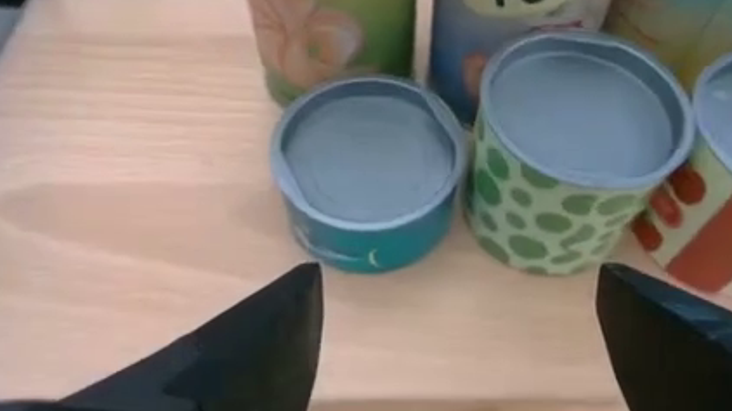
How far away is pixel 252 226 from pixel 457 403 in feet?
0.32

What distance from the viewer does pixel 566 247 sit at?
182 millimetres

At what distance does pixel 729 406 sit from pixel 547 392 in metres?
0.12

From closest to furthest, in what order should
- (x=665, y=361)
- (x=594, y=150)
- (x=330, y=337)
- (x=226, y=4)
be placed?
(x=665, y=361)
(x=594, y=150)
(x=330, y=337)
(x=226, y=4)

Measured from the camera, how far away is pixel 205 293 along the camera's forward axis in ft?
0.67

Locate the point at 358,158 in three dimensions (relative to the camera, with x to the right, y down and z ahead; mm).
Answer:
(-2, -16, 192)

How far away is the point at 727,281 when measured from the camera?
7.21 inches

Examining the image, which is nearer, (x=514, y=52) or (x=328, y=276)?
(x=514, y=52)

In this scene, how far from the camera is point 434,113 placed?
0.20 meters

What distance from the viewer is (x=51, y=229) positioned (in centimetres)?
21.9

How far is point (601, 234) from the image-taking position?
0.18m

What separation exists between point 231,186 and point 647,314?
17.4cm

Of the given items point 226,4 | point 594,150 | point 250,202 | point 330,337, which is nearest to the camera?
point 594,150

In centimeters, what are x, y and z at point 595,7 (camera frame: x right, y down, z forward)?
(7.9, -6.8, 18.4)

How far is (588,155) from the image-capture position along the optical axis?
0.542ft

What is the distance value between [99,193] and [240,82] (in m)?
0.07

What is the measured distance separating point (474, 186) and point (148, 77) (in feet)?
0.52

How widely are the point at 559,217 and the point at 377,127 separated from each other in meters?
0.07

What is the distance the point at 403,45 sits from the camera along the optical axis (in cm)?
22.3

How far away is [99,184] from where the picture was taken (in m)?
0.23

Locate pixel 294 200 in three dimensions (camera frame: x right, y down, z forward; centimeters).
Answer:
(-2.2, -0.2, 18.2)

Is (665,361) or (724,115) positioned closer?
(665,361)
